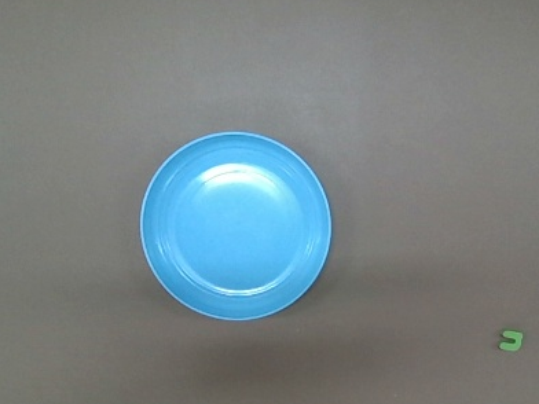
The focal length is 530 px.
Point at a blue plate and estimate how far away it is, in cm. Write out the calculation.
Pixel: (234, 208)
Endpoints: (140, 226), (330, 226)
Apparent size = 330 - 140 = 190 px
Actual size ~ 19.9 cm
Depth = focal length * actual size / apparent size = 530 * 19.9 / 190 = 55.5 cm
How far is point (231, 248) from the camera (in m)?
0.578
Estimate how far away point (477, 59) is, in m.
0.568
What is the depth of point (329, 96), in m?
0.566
